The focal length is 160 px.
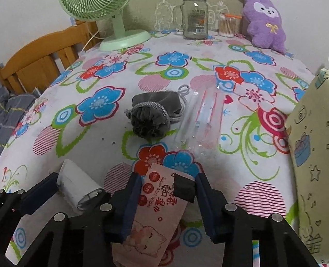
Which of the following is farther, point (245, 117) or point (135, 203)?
point (245, 117)

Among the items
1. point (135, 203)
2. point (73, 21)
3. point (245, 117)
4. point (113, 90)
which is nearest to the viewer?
point (135, 203)

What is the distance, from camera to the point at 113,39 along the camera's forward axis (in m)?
0.42

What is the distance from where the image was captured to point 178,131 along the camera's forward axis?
175 mm

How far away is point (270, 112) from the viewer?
184 millimetres

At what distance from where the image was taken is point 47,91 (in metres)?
0.30

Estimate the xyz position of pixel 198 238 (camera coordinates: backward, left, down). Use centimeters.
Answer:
(-10.5, -2.7, 8.4)

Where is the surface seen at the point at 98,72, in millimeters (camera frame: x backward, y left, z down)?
(-315, 149, -138)

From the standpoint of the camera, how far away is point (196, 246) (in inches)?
3.95

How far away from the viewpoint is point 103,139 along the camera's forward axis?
0.18 meters

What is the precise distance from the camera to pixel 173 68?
0.914ft

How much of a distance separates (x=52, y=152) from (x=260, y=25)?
0.57m

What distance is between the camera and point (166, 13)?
1.474 feet

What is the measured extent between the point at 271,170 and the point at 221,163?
5.6cm

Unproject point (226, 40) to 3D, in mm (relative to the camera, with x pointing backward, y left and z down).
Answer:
(-388, -182, -279)

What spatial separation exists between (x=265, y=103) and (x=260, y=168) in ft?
0.36

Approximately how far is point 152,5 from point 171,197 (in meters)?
0.60

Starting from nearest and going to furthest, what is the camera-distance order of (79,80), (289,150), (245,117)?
(289,150) → (245,117) → (79,80)

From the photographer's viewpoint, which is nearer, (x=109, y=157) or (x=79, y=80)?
(x=109, y=157)

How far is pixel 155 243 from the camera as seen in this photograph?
0.10 m

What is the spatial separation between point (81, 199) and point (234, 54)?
0.39 m

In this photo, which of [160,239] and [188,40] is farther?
[188,40]

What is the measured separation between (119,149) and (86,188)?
6.9 centimetres
